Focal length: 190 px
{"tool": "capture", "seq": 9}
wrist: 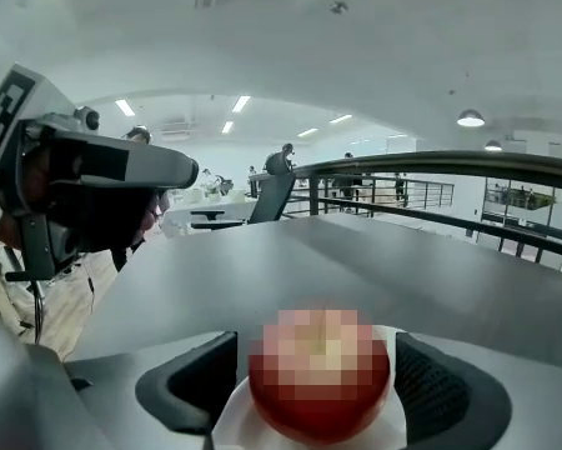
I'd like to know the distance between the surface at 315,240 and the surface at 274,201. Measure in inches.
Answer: Close to 29.9 in.
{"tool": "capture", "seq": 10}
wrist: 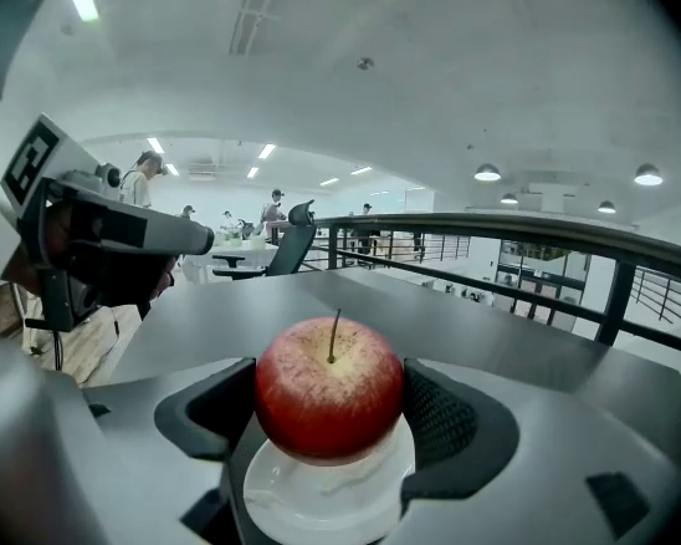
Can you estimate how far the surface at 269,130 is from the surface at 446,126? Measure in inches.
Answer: Best guess: 139.2 in.
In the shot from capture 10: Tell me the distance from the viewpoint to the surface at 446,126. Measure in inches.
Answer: About 119.9 in.
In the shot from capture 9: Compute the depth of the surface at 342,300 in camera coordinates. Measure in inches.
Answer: Somewhere near 9.2 in.
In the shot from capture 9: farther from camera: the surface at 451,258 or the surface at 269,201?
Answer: The surface at 269,201 is further away.
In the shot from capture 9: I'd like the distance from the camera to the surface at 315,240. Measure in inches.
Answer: Its depth is about 19.3 in.
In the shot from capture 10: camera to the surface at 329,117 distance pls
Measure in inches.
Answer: Estimated at 96.7 in.
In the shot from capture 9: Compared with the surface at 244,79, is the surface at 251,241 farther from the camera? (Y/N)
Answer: N
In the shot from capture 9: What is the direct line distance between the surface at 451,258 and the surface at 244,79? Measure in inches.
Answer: Just about 120.2 in.
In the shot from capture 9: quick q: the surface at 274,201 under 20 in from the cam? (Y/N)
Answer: N
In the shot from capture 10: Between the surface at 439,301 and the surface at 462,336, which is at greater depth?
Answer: Probably the surface at 439,301.
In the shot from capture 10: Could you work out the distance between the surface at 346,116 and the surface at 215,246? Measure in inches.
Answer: approx 111.9 in
